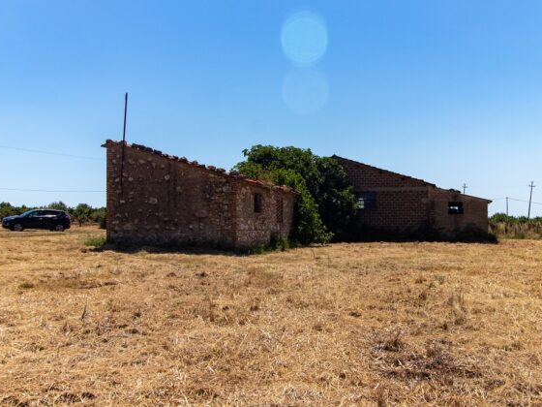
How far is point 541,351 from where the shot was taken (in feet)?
14.4

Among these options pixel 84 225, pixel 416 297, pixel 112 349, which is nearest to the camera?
pixel 112 349

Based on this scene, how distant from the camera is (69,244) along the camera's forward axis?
16.4 m

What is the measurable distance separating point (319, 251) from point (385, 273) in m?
6.91

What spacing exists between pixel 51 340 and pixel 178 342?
4.19 feet

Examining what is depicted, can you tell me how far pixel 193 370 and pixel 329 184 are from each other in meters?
20.9

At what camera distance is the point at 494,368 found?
3.89 meters

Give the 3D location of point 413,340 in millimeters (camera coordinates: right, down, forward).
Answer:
(1443, 1382, 4796)

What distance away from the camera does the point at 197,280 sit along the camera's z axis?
9047mm

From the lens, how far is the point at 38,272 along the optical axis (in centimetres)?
981

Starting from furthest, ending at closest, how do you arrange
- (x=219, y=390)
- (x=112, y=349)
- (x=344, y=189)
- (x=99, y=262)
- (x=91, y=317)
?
(x=344, y=189) → (x=99, y=262) → (x=91, y=317) → (x=112, y=349) → (x=219, y=390)

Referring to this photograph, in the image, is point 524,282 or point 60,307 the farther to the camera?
point 524,282

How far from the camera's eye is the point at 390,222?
25.2 meters

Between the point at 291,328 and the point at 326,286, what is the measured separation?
10.3 feet

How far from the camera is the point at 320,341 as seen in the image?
4.83 metres

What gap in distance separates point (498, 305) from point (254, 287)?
385cm

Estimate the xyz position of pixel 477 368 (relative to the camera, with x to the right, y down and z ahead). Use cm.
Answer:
(171, 137, 390)

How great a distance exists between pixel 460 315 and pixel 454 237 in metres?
20.3

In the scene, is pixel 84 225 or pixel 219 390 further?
pixel 84 225

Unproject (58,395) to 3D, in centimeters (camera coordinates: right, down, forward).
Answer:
(-149, 136, 354)

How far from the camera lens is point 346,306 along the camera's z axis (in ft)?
21.5

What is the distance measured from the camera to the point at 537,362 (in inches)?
160

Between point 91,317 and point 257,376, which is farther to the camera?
point 91,317
